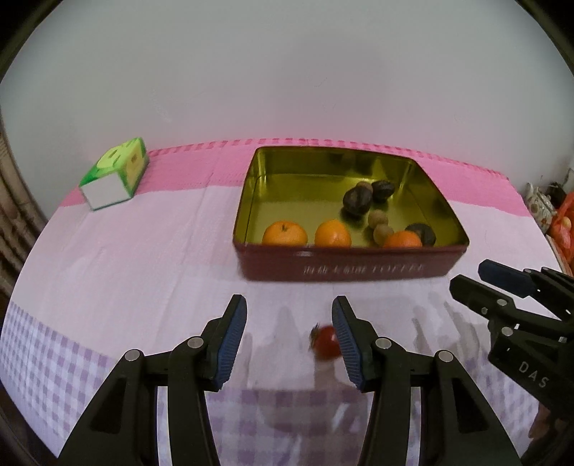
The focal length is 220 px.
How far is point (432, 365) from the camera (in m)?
0.061
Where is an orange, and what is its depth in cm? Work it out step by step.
Position in the image: (332, 232)
Edges: (315, 232), (349, 233)
Size in the image = √((349 - 315)² + (233 - 232)²) = 34 px
Real size ≈ 3.2 cm
Distance from the camera = focal length × real size / size in the image = 220 × 3.2 / 34 = 20.7 cm
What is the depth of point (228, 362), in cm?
7.8
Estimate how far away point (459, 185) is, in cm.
32.6
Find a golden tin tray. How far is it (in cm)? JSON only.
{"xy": [300, 185], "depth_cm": 29.9}
